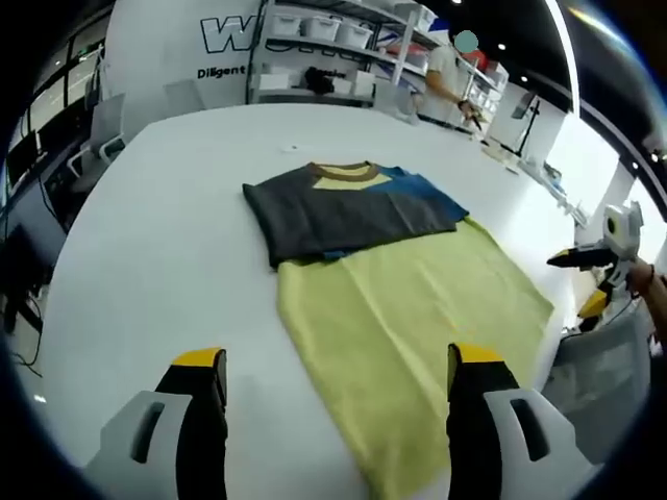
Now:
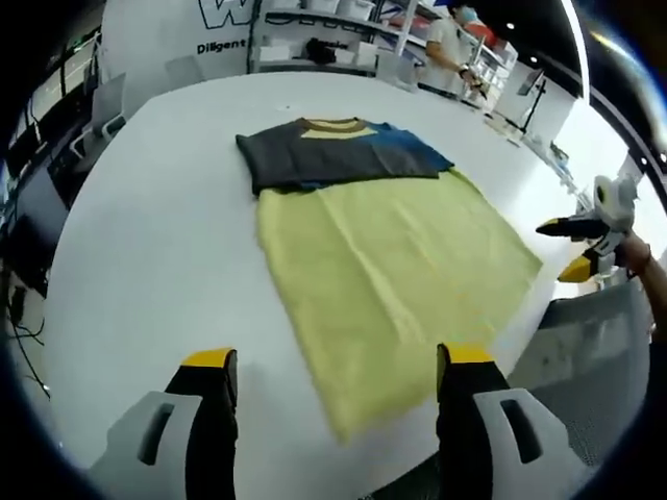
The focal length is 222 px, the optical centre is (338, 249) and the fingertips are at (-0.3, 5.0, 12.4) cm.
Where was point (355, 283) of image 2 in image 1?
[390, 367]
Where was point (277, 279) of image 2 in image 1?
[309, 365]
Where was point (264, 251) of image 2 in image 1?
[291, 338]
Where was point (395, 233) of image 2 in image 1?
[423, 303]
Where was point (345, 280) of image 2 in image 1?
[380, 366]
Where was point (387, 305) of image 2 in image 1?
[423, 387]
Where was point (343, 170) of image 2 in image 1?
[364, 230]
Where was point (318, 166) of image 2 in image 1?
[338, 228]
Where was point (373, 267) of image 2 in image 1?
[406, 346]
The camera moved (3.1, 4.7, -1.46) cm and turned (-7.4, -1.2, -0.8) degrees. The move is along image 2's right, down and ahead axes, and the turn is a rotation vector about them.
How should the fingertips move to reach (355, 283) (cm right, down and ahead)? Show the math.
In image 1: (390, 367)
Lens distortion: too large to triangulate
Estimated depth ≈ 18.4 cm
Right of the camera = (x - centre x) × depth / focal length = (355 - 338) × 18.4 / 222 = 1.4 cm
Down from the camera = (y - centre y) × depth / focal length = (283 - 249) × 18.4 / 222 = 2.8 cm
Offset = (right, down, depth) - fingertips = (1.4, 2.8, 18.4) - (-0.3, 5.0, 12.4) = (1.7, -2.2, 6.0) cm
Between the fingers? no
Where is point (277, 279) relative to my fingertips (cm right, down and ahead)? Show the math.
In image 1: (309, 365)
Lens distortion: too large to triangulate
Estimated depth ≈ 17.5 cm
Right of the camera ≈ -5.0 cm
Down from the camera ≈ 2.4 cm
Offset = (right, down, depth) - fingertips = (-5.0, 2.4, 17.5) - (-0.3, 5.0, 12.4) = (-4.7, -2.6, 5.1) cm
Between the fingers? no
